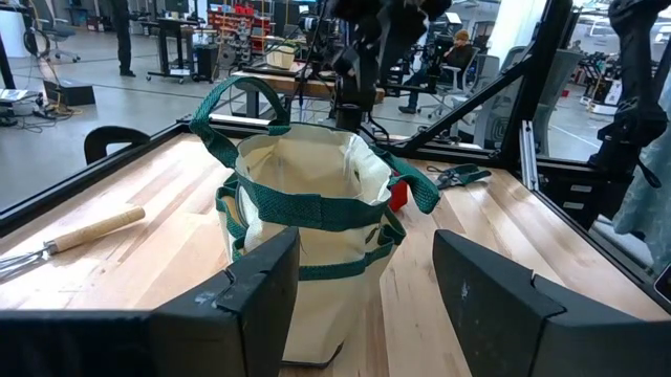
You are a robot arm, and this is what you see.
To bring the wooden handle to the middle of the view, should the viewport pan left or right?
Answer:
Left.
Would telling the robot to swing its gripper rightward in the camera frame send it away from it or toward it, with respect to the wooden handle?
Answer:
Away from it.
